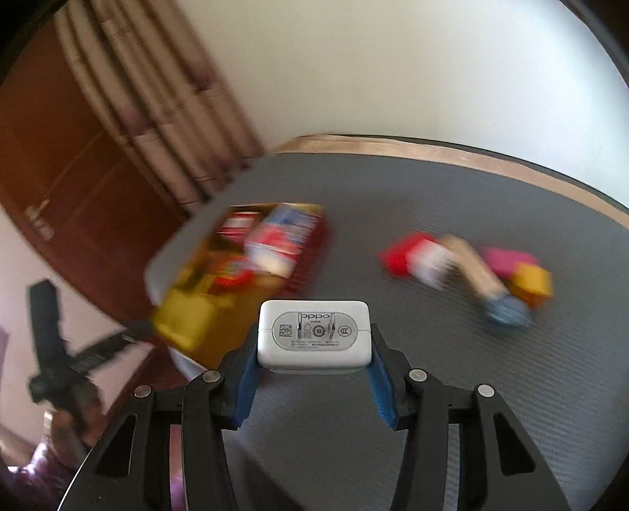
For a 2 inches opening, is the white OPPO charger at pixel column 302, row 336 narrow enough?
yep
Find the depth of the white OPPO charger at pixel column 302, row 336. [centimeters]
~9.9 centimeters
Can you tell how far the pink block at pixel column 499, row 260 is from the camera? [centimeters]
~20.8 centimeters
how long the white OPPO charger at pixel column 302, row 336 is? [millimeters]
~48 millimeters
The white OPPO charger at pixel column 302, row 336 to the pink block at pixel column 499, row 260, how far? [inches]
~9.3 inches
